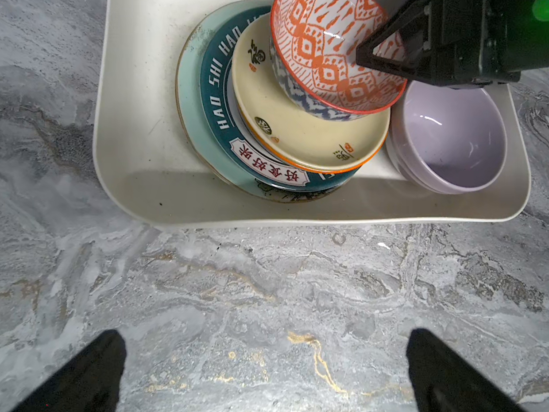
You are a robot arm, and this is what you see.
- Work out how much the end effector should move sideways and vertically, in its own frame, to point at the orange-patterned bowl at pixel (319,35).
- Shift 51 millimeters to the right and 76 millimeters up.
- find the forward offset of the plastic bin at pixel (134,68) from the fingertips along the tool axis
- About 229 millimeters along the axis.
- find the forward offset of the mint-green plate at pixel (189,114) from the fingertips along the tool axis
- About 192 millimeters along the axis.
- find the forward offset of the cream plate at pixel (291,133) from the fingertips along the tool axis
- About 187 millimeters along the axis.
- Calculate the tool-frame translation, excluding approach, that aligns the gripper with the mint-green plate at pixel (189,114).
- Aligning the claw with the mint-green plate at pixel (189,114) in the gripper's frame takes 66 millimeters to the left and 20 millimeters up.
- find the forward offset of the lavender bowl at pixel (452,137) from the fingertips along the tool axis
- About 241 millimeters along the axis.
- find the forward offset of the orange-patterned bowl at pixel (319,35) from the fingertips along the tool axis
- About 243 millimeters along the axis.
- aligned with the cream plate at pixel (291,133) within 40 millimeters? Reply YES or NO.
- YES
